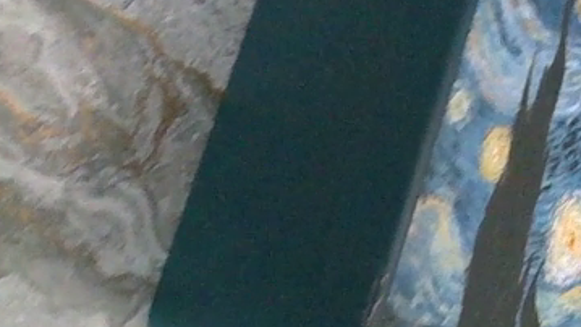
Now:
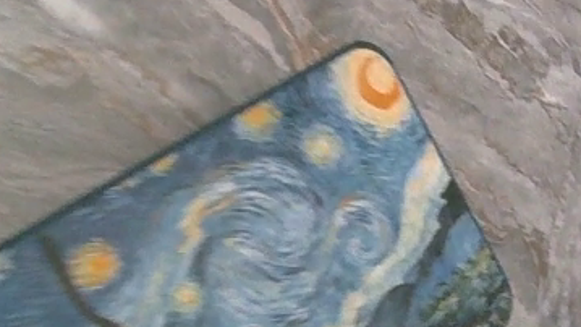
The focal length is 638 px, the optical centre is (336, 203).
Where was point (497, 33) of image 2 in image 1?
out of view
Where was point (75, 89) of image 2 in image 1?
out of view
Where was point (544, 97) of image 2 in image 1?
out of view
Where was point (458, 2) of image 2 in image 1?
out of view
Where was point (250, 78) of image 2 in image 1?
out of view
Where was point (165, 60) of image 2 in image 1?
out of view
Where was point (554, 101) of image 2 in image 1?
out of view
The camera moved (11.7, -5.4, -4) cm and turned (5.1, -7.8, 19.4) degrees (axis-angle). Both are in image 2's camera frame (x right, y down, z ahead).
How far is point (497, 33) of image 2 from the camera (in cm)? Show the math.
Match in image 1: out of view, so can't triangulate
Estimated depth ≈ 40.1 cm
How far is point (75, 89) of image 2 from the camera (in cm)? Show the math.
Match in image 1: out of view, so can't triangulate
Estimated depth ≈ 24.9 cm
